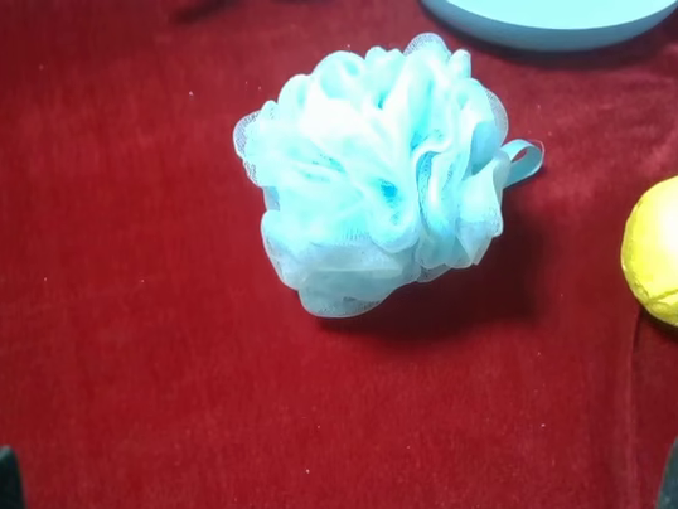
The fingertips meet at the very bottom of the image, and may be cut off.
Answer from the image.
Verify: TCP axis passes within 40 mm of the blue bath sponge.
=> Yep
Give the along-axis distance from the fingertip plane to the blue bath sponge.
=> 229 mm
